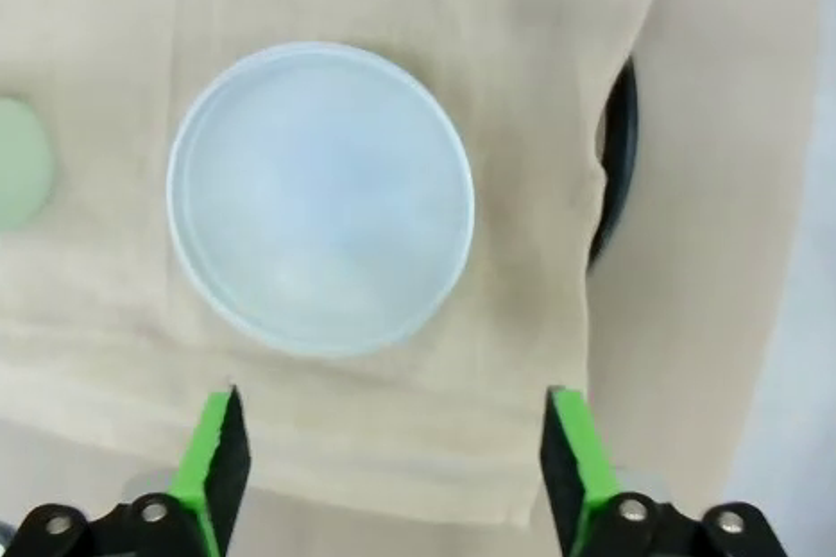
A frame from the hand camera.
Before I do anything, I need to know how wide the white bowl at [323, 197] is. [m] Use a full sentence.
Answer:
The span of the white bowl at [323, 197] from edge to edge is 0.12 m.
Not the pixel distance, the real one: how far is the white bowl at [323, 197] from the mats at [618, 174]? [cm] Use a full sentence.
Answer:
The white bowl at [323, 197] and the mats at [618, 174] sit about 12 cm from each other.
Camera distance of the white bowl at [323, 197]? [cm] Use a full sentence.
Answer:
Measured from the camera, the white bowl at [323, 197] is 26 cm away.
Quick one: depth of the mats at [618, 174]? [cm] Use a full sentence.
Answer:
The distance from the camera to the mats at [618, 174] is 23 cm.
